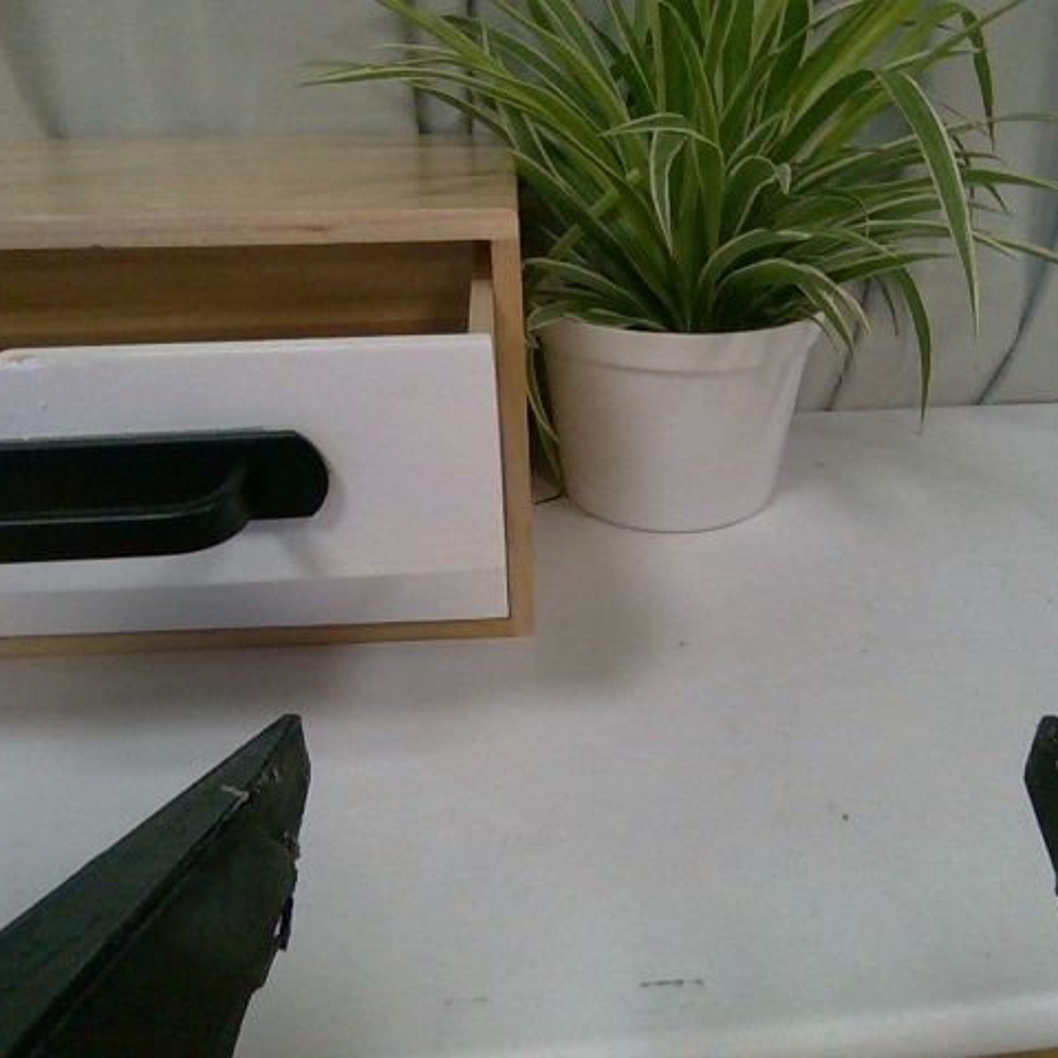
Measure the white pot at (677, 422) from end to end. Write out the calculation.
Actual size ~ 14.0 cm
Edges: (553, 424), (787, 426)
Size in pixels = sqrt((787 - 553)**2 + (426 - 424)**2) = 234 px
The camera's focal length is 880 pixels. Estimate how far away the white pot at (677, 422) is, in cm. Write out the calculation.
Depth = focal length * actual size / size in pixels = 880 * 14.0 / 234 = 52.6 cm
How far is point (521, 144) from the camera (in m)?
0.47
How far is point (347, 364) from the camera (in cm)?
26.5
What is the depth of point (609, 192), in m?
0.47
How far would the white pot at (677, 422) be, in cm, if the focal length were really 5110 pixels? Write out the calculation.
Depth = focal length * actual size / size in pixels = 5110 * 14.0 / 234 = 305.7 cm
